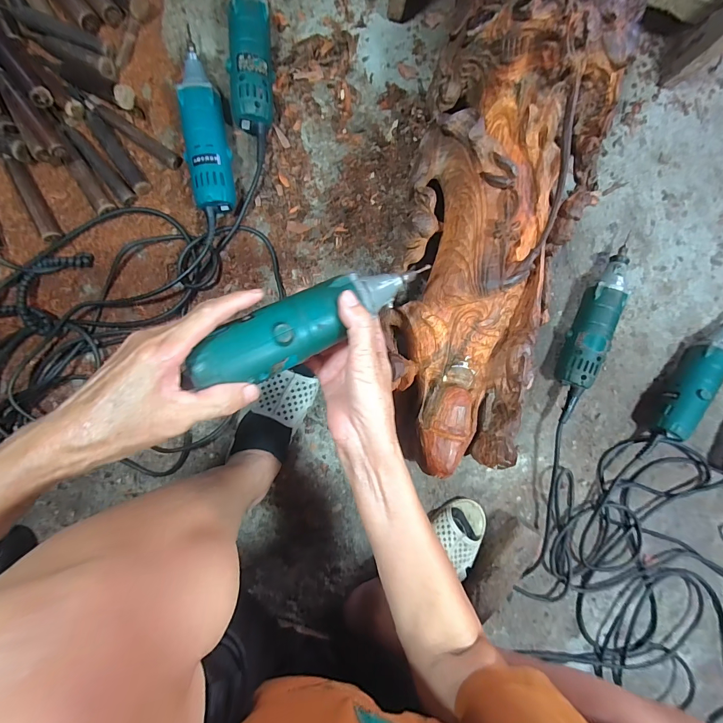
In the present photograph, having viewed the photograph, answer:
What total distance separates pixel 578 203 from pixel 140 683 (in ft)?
1.721

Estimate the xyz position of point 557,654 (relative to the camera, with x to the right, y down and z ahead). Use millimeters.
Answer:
(320, 477, 584)

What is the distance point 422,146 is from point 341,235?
0.162 m

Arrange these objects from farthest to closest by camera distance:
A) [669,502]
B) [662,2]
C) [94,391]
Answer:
[669,502] → [662,2] → [94,391]

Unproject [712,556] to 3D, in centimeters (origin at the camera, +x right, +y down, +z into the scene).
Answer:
(57.4, 32.0, 58.7)

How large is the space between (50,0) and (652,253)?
0.901m

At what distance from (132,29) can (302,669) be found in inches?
31.63

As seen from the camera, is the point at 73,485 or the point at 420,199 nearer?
the point at 420,199

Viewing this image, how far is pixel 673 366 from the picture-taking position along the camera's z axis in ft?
1.808

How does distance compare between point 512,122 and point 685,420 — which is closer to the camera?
point 512,122

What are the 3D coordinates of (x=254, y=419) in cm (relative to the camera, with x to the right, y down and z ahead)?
(-14.5, 7.9, 48.9)

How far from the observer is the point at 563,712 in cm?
25.2

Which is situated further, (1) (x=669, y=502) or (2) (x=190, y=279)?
(1) (x=669, y=502)

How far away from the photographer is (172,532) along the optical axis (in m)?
0.207

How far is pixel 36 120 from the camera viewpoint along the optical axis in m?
0.436

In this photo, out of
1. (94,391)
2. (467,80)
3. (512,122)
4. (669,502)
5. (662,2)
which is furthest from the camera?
(669,502)

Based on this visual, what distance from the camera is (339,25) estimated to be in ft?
1.668

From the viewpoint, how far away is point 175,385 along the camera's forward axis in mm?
238

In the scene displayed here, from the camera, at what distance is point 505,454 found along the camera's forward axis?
0.407 metres

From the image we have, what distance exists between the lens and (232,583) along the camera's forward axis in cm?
23.3

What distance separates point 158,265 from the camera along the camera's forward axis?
1.671 feet

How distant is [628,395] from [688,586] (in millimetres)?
342

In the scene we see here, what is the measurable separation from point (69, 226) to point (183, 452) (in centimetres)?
34.8
